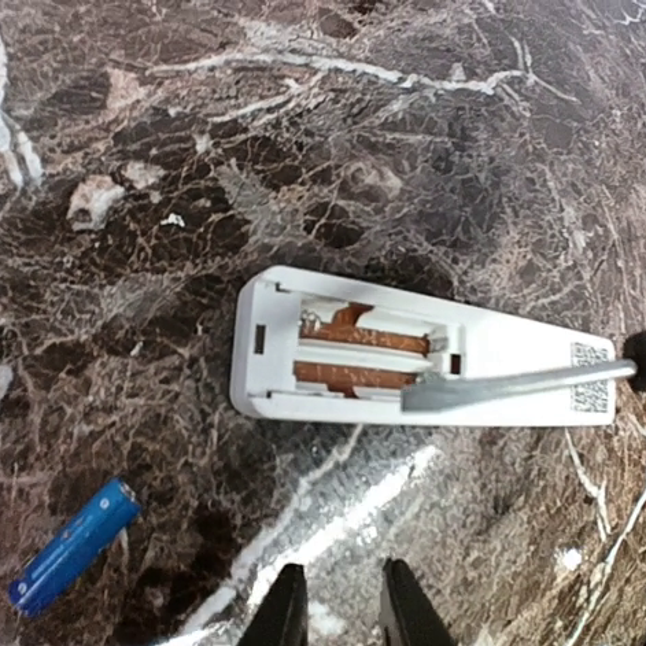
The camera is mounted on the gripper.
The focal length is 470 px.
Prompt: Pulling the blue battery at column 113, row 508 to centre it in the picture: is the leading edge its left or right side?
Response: Right.

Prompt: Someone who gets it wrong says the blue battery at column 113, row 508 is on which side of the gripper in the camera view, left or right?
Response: Right.

